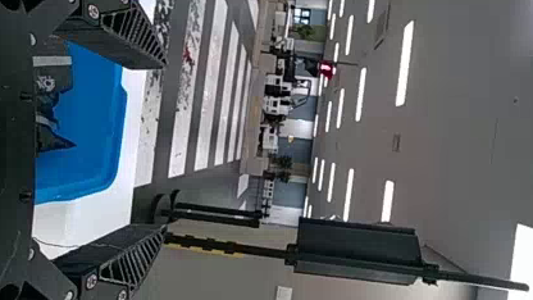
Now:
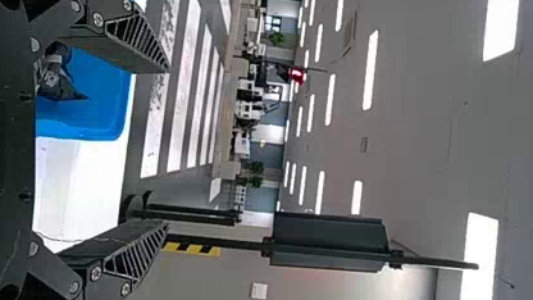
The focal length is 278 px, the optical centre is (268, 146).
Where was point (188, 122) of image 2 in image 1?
[216, 120]
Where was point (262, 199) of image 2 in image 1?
[289, 194]
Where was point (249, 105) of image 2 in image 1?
[277, 101]
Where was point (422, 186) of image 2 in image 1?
[461, 191]
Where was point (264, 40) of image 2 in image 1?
[292, 34]
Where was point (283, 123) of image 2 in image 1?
[312, 118]
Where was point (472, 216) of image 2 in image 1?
[520, 228]
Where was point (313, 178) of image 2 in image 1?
[342, 176]
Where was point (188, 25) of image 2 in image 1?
[215, 24]
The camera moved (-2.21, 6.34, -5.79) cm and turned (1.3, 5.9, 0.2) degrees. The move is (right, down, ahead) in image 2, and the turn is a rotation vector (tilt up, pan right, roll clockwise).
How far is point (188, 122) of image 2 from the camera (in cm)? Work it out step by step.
Same point in image 1: (216, 120)
Lens distortion: small
Corrected for the turn = (216, 120) rotated by (-1.3, -5.9, -0.2) degrees = (186, 126)
Disparity in y = 126 - 122 = 4 px, too small to triangulate
Depth by eye ≈ 387.8 cm
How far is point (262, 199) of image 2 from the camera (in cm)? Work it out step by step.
Same point in image 1: (289, 194)
Lens distortion: small
Corrected for the turn = (289, 194) rotated by (-1.3, -5.9, -0.2) degrees = (261, 200)
Disparity in x = 261 - 262 = -1 px, too small to triangulate
Depth by eye ≈ 1338.2 cm
